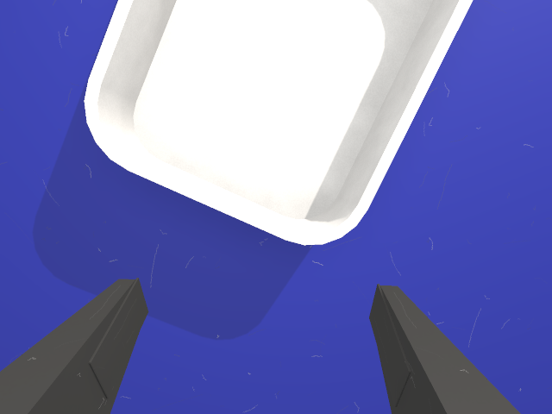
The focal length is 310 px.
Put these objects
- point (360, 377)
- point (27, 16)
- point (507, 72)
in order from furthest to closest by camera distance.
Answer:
point (360, 377)
point (507, 72)
point (27, 16)

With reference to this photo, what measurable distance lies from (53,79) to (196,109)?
0.297 feet

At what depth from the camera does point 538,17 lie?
8.07 inches

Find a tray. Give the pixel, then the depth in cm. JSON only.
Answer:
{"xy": [267, 101], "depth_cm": 20.1}

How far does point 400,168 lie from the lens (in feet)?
0.704

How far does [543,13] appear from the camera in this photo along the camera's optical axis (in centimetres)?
20.5

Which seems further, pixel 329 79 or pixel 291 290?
pixel 291 290

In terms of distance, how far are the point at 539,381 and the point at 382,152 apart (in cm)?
23.9

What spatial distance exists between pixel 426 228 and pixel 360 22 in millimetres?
146

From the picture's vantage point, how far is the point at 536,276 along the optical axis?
0.232 metres

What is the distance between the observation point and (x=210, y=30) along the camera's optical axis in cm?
19.3

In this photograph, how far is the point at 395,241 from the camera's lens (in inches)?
8.74

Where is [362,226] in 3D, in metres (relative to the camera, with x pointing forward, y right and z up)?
(0.219, 0.061, -0.014)

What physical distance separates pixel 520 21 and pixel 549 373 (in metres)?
0.263

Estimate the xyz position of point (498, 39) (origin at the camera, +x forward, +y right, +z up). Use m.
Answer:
(0.206, 0.148, 0.112)

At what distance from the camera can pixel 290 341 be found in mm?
228

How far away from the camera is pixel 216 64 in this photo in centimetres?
19.6

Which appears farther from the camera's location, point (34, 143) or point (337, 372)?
point (337, 372)
